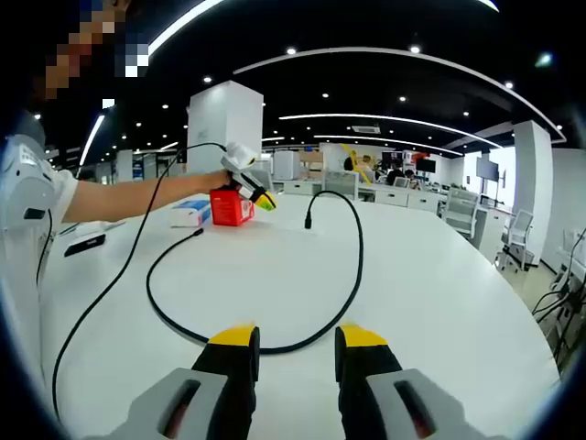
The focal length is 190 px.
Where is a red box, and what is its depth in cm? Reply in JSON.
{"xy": [231, 211], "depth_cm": 48.8}
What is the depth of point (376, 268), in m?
0.30
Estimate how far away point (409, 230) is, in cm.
50.5
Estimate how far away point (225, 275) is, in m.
0.27
